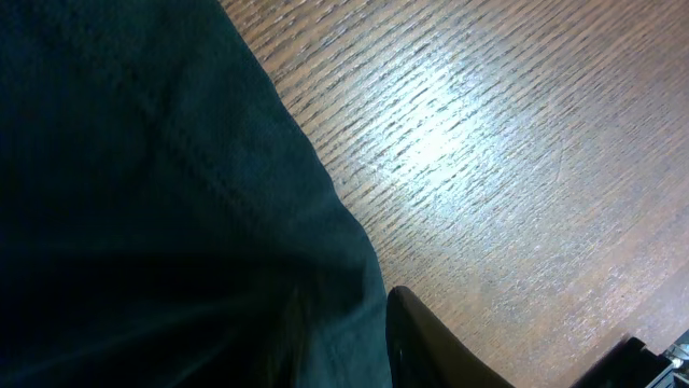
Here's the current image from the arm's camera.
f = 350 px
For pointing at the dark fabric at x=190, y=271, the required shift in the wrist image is up.
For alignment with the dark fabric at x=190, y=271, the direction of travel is left.
